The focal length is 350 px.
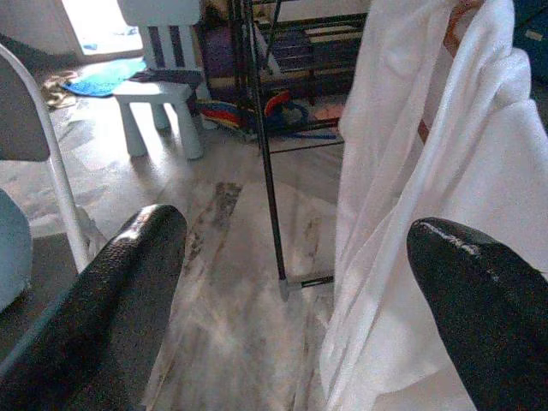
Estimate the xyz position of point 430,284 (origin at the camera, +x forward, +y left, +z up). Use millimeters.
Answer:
(91, -40, -21)

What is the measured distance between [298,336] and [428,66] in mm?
747

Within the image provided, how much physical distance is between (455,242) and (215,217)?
1.118 m

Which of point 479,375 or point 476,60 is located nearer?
point 479,375

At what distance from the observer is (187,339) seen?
0.874m

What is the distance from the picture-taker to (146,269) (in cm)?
7.3

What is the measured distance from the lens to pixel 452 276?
0.263ft

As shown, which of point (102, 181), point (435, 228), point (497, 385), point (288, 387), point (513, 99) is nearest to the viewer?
point (497, 385)

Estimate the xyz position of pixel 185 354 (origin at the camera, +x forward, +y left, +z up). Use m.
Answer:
(0.846, 0.224, -0.363)

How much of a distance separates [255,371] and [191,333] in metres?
0.193

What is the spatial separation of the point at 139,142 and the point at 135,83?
23.2 centimetres

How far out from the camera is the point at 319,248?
106.1cm

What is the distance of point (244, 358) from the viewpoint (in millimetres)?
837

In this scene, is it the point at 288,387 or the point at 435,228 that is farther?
the point at 288,387

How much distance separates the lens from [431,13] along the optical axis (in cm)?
25.6

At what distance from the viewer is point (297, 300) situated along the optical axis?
0.942 m

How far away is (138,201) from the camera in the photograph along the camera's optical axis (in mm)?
1243

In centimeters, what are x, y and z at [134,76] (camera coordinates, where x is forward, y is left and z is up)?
(136.9, 56.4, 51.2)

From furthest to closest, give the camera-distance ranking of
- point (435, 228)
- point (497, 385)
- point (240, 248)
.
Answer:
point (240, 248) → point (435, 228) → point (497, 385)

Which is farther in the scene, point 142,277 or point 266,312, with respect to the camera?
point 266,312

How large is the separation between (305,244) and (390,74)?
798 mm

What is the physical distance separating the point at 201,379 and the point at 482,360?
0.852m

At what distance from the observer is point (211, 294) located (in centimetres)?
96.3
